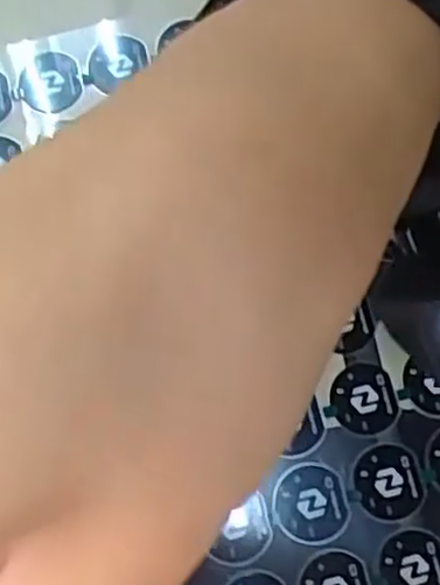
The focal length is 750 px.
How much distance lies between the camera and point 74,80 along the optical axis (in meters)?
0.285

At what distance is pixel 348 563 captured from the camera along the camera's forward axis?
25.1 centimetres

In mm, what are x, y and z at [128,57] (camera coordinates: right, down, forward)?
(-36, -92, 289)

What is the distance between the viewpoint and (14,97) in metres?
0.286

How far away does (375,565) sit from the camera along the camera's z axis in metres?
0.250

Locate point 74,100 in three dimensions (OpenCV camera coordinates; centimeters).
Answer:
(-5.6, -7.4, 28.5)

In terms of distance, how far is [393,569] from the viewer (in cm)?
25.0

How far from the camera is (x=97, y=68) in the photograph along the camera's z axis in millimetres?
287

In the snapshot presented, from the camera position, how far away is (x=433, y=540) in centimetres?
25.3

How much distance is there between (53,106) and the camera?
0.285 metres

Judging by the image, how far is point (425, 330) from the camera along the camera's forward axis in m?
0.141
